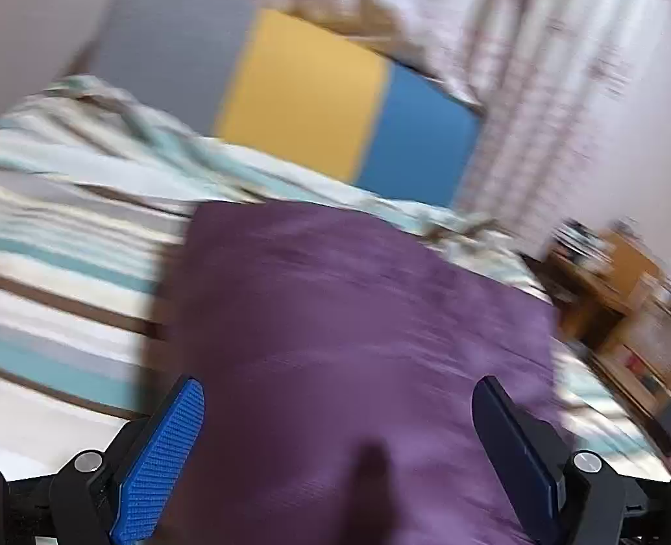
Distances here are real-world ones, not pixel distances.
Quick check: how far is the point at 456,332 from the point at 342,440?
Estimated: 0.117 m.

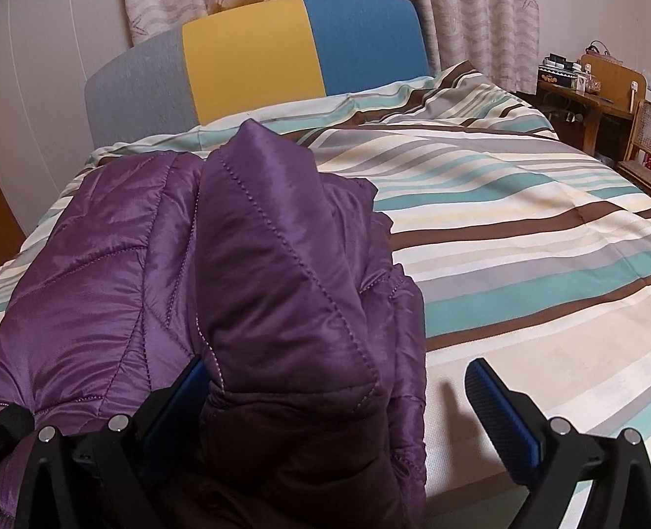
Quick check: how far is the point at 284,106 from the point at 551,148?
Estimated: 0.685 m.

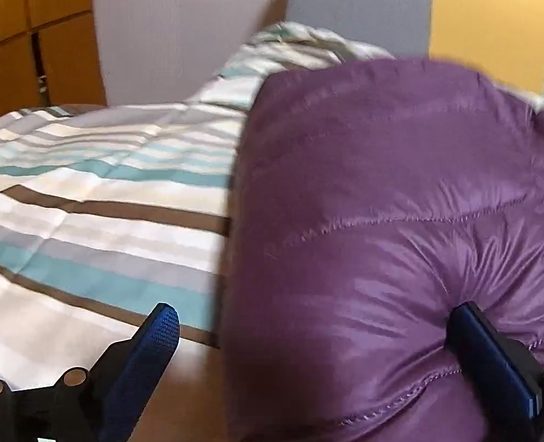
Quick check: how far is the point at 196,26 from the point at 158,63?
Estimated: 0.246 m.

